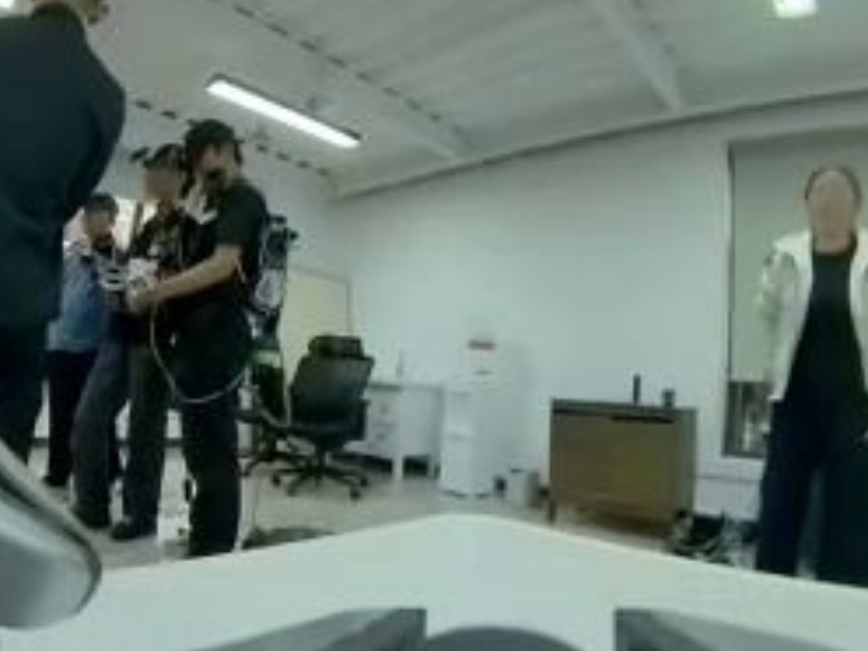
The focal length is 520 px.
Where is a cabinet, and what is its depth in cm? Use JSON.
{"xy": [628, 463], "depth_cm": 277.7}
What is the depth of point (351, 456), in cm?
416.2
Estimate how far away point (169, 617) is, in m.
0.43
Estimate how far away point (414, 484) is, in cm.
364.0
